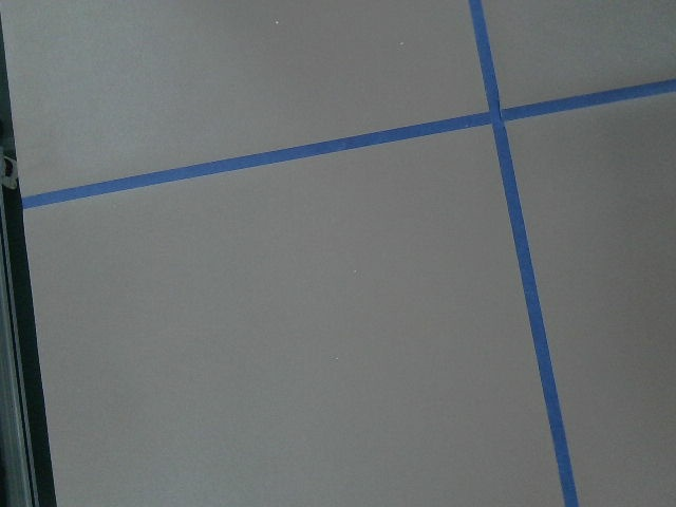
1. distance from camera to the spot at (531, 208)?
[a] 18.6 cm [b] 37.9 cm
[b] 37.9 cm
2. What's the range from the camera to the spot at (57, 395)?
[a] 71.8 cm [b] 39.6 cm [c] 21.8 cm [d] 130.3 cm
[b] 39.6 cm
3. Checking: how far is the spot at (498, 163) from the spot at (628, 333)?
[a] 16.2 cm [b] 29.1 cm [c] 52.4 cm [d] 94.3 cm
[a] 16.2 cm
